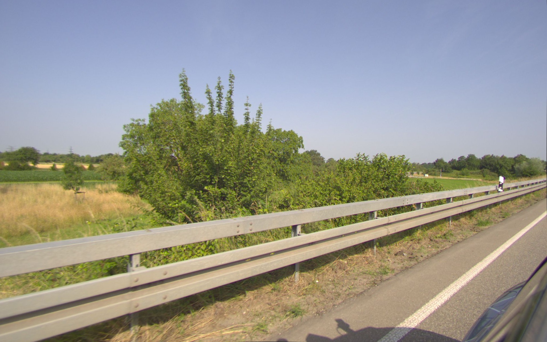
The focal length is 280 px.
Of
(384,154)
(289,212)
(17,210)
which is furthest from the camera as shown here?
(17,210)

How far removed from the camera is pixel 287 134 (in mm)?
64208

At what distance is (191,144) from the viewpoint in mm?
6810

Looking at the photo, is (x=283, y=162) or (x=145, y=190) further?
(x=283, y=162)

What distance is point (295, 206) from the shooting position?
8.72m

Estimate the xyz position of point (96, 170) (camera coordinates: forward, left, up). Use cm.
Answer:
(6627, 4061, -58)

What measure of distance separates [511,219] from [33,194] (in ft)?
117

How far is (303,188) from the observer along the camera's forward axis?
372 inches

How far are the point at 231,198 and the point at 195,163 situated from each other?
1301mm

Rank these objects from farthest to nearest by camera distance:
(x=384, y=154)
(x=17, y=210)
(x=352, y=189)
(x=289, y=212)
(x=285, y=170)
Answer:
(x=285, y=170) → (x=17, y=210) → (x=384, y=154) → (x=352, y=189) → (x=289, y=212)

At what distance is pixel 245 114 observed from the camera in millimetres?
6520

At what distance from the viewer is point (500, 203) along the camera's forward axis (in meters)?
11.4

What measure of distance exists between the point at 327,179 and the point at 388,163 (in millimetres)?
4174

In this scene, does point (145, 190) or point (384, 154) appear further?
point (384, 154)

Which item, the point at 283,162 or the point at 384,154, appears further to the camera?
the point at 283,162

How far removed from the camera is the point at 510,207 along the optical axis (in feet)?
39.0

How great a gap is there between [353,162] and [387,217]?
255cm

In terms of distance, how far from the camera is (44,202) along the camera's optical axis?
2193 cm

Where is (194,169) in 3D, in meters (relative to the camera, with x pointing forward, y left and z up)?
(7.12, 1.89, -0.04)

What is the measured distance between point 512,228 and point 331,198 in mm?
4684

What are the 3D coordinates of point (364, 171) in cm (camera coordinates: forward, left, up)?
(1074, -361, -15)

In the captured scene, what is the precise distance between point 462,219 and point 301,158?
70.7 m

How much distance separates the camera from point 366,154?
13.2 meters
